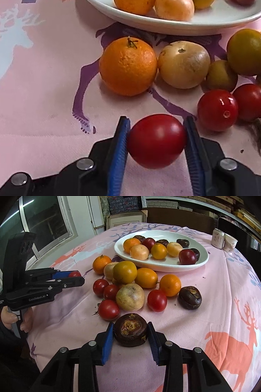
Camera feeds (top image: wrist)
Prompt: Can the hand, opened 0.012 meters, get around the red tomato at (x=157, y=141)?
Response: no

